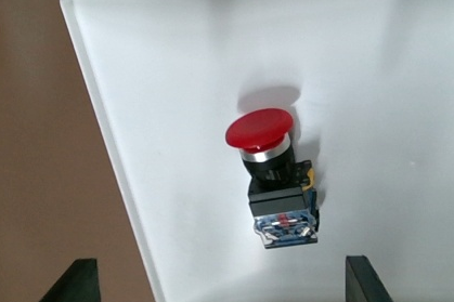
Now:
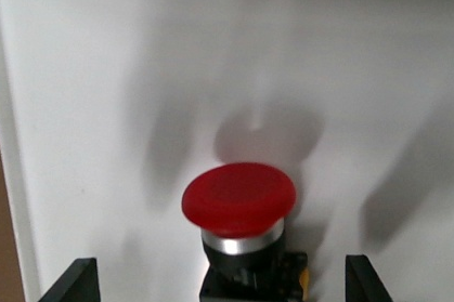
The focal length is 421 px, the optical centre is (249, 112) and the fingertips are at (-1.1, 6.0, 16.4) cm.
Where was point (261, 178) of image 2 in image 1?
[270, 114]
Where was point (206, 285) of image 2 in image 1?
[251, 189]
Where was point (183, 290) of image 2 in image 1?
[238, 202]
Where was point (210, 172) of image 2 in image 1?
[239, 119]
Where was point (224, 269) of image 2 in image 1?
[259, 173]
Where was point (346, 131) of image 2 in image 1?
[316, 77]
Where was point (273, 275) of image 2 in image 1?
[289, 172]
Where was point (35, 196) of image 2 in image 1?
[129, 164]
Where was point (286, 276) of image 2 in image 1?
[299, 174]
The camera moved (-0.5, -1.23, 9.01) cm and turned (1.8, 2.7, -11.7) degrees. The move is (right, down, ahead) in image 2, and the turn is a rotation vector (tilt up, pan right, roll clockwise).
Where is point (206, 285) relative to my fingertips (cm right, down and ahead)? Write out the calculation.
Same point in image 1: (251, 189)
Lens distortion: small
With the camera's turn undone = (251, 189) rotated by (-1.8, -2.7, 11.7) degrees = (214, 200)
Parallax in y = 200 − 285 = -85 px
Pixels from centre = 200 − 112 = 88 px
Depth = (focal length × move down − pixels from centre × move ahead) ÷ parallax = (421 × (-1.23) − 88 × 9.01) ÷ (-85) = (-517.83 − 792.88) ÷ (-85) = -1310.71 ÷ (-85) = 15.4 cm
Right of the camera = (x − centre x) × depth ÷ focal length = (206 − 249) × 15.4 ÷ 421 = -1.6 cm
Down from the camera = (y − centre y) × depth ÷ focal length = (285 − 112) × 15.4 ÷ 421 = 6.3 cm
Offset = (right, down, depth) − fingertips = (-1.6, 6.3, 15.4) − (-1.1, 6.0, 16.4) = (-0.5, 0.3, -1.0) cm
If I closed now, would that point be between the fingertips? yes
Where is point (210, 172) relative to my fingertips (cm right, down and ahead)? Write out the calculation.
Same point in image 1: (239, 119)
Lens distortion: small
With the camera's turn undone = (239, 119) rotated by (-1.8, -2.7, 11.7) degrees = (217, 128)
Parallax in y = 128 − 172 = -44 px
Pixels from centre = 128 − 112 = 16 px
Depth = (focal length × move down − pixels from centre × move ahead) ÷ parallax = (421 × (-1.23) − 16 × 9.01) ÷ (-44) = (-517.83 − 144.16) ÷ (-44) = -661.99 ÷ (-44) = 15.0 cm
Right of the camera = (x − centre x) × depth ÷ focal length = (210 − 249) × 15.0 ÷ 421 = -1.4 cm
Down from the camera = (y − centre y) × depth ÷ focal length = (172 − 112) × 15.0 ÷ 421 = 2.1 cm
Offset = (right, down, depth) − fingertips = (-1.4, 2.1, 15.0) − (-1.1, 6.0, 16.4) = (-0.3, -3.9, -1.4) cm
If I closed now, would that point be between the fingertips? no
